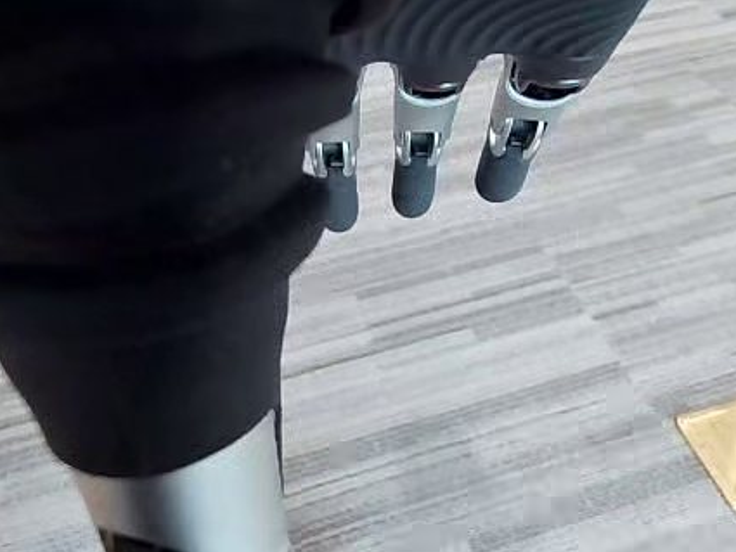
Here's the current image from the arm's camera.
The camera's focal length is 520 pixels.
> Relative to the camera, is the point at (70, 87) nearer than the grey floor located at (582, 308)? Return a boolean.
True
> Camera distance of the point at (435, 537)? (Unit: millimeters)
Approximately 567 mm.
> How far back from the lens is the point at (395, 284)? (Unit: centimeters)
Its depth is about 73.9 cm.
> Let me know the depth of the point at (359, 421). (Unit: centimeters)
Its depth is about 63.2 cm.
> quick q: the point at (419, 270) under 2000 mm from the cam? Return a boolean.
True
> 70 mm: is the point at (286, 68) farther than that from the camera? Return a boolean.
False
